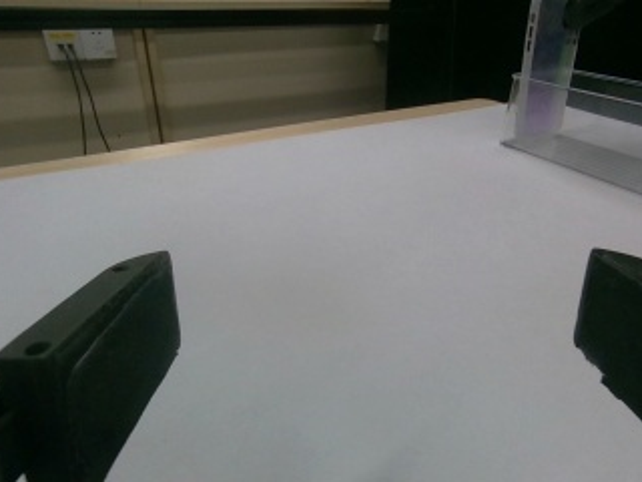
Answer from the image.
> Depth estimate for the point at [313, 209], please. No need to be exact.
Roughly 33 centimetres
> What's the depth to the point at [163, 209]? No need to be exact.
Roughly 32 centimetres
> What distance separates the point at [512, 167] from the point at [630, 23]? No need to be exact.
Roughly 77 centimetres
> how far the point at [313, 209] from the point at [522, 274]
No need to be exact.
Roughly 15 centimetres
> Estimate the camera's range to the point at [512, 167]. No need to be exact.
Roughly 42 centimetres
